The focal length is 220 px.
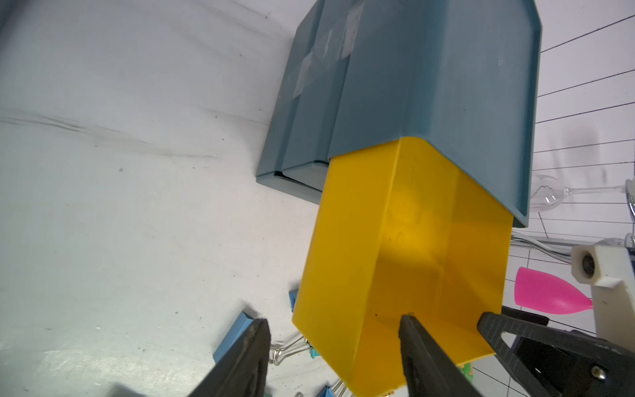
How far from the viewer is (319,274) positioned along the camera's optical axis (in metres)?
0.130

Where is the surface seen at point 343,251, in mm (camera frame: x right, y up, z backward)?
(8, -26, -119)

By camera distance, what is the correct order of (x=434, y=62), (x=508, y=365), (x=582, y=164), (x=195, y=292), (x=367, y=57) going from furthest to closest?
(x=582, y=164) → (x=195, y=292) → (x=508, y=365) → (x=367, y=57) → (x=434, y=62)

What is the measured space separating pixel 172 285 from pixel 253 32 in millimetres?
289

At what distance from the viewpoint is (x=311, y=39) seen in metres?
0.241

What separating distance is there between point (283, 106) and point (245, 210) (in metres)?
0.124

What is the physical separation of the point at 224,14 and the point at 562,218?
88.5cm

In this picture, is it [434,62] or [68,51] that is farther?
[68,51]

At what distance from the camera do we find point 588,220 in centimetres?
57.9

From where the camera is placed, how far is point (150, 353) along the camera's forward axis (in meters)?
0.217

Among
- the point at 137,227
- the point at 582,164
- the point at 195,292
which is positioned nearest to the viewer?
the point at 137,227

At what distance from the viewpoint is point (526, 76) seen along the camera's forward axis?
211 millimetres

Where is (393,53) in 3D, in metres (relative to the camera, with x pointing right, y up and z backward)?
(0.037, 0.077, -0.125)

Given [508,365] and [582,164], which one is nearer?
[508,365]

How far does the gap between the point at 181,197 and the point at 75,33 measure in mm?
148

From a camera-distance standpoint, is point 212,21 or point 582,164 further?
point 582,164

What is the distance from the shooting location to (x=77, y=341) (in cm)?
18.8

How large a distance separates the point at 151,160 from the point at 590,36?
1.903ft

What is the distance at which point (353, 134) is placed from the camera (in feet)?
0.442

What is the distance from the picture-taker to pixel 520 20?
199 millimetres

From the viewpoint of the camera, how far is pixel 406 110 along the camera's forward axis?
0.107 metres

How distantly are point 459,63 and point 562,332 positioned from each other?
18.2 centimetres

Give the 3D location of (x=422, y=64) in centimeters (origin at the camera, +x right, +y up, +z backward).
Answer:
(4.6, 6.2, -10.9)
